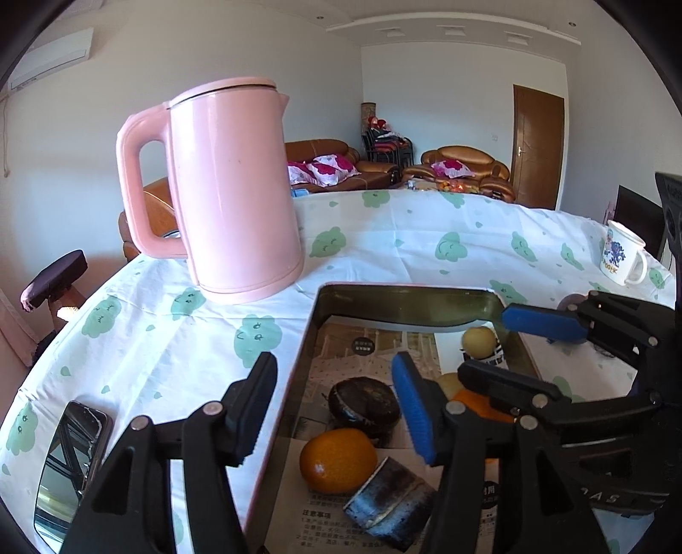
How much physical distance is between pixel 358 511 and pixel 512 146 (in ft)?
14.83

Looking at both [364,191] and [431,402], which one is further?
[364,191]

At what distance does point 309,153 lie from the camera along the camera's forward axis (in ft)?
8.94

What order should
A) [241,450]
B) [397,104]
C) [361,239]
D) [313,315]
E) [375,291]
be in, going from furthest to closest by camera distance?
[397,104] → [361,239] → [375,291] → [313,315] → [241,450]

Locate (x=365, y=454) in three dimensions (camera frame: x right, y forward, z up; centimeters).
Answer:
(1.5, 10.7, -7.8)

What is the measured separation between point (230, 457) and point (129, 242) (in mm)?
1977

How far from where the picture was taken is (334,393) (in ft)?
0.45

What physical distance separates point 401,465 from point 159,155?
2.51m

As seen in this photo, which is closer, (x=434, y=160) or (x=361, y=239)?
(x=361, y=239)

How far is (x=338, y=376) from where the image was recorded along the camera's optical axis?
0.18 meters

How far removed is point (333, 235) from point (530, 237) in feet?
1.12

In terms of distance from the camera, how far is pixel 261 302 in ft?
0.88

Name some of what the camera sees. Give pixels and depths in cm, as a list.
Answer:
- tray (409, 298): 20.4 cm
- dark fruit (365, 407): 13.0 cm

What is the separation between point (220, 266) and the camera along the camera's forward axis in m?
0.25

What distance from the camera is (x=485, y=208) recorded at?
368mm

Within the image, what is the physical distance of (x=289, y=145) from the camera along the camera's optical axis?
2577 millimetres

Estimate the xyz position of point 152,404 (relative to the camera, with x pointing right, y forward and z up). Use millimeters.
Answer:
(-144, 156, -90)

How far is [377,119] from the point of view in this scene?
3567 millimetres
